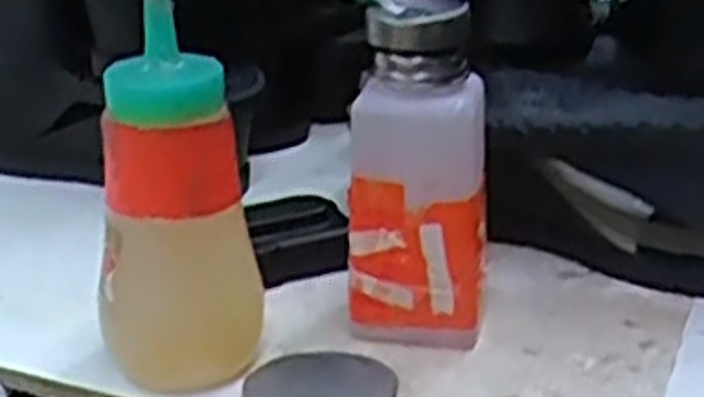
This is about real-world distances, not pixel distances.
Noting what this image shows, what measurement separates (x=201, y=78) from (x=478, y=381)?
0.159 m

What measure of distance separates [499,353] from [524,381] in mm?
26

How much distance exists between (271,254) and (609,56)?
245 mm

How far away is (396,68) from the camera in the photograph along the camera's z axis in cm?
43.5

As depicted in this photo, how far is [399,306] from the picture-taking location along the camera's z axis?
0.461 m

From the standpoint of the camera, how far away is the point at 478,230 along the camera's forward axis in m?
0.462

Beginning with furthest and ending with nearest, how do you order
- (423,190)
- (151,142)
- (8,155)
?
(8,155), (423,190), (151,142)

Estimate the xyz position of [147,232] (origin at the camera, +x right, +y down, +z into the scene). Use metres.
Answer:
(-0.076, 0.013, 0.414)

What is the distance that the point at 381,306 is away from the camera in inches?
18.25

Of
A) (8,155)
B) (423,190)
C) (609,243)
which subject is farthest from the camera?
(8,155)

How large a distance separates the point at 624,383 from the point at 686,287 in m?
0.078

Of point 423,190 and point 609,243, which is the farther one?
point 609,243

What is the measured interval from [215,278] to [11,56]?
0.891ft

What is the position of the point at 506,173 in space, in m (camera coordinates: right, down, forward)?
(0.071, -0.011, 0.517)

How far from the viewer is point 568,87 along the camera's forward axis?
53.6 centimetres

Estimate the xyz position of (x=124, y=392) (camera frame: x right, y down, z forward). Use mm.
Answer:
(-89, 75, 435)

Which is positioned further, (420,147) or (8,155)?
(8,155)

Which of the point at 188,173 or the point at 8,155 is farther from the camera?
the point at 8,155

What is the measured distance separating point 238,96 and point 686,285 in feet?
0.792

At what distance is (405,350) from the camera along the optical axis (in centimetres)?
46.4

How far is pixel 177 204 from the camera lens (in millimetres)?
405

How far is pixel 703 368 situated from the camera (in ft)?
1.439

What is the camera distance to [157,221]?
0.410 metres
